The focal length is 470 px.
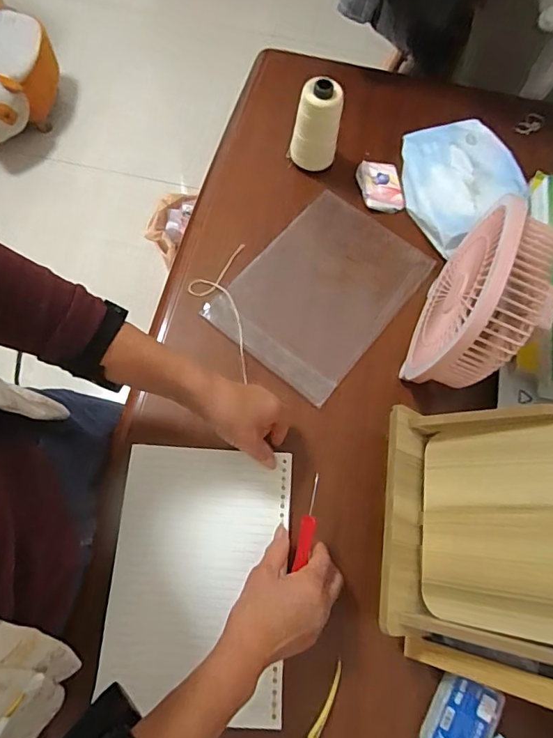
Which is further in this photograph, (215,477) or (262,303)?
(262,303)

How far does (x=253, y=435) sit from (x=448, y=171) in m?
0.456

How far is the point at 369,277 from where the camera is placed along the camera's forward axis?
618 mm

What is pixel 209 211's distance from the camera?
66.9cm

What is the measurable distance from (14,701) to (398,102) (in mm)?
872

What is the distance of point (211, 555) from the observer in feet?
1.601

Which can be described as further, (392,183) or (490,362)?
(392,183)

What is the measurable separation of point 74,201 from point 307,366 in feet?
5.079

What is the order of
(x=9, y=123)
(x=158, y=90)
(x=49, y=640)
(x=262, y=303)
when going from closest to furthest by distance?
1. (x=49, y=640)
2. (x=262, y=303)
3. (x=9, y=123)
4. (x=158, y=90)

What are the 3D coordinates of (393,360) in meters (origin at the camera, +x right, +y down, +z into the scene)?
(0.143, -0.010, 0.586)

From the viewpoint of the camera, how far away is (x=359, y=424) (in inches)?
21.72

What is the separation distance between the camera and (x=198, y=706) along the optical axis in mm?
335

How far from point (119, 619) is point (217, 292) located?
0.382 m

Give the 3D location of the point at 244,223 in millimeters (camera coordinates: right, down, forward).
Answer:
(-46, -202, 666)

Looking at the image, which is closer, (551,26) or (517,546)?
(517,546)

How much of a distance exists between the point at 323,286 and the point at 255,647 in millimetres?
417

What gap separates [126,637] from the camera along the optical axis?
1.467 ft

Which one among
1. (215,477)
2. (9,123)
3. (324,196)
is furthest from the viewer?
(9,123)

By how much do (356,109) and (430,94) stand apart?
11.7 centimetres

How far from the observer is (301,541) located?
46.3 cm

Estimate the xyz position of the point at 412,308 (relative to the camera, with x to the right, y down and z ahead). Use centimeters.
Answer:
(17.3, -7.7, 61.1)

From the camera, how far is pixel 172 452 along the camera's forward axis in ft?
1.715

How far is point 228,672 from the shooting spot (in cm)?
35.7
